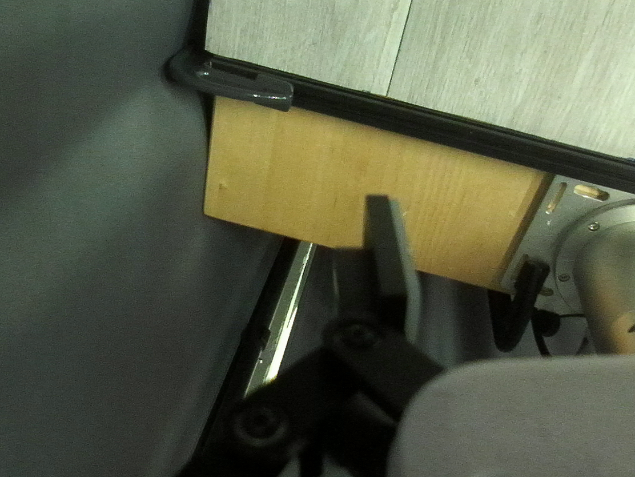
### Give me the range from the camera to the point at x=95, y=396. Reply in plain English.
The depth of the point at x=95, y=396 is 42.9 cm.

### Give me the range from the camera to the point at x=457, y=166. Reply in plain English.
The depth of the point at x=457, y=166 is 52.4 cm.

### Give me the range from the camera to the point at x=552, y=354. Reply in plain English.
The depth of the point at x=552, y=354 is 59.8 cm.

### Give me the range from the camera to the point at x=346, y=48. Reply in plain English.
The depth of the point at x=346, y=48 is 48.6 cm.

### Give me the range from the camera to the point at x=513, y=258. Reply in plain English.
The depth of the point at x=513, y=258 is 55.5 cm.

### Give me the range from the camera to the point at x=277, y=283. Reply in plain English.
The depth of the point at x=277, y=283 is 81.7 cm.

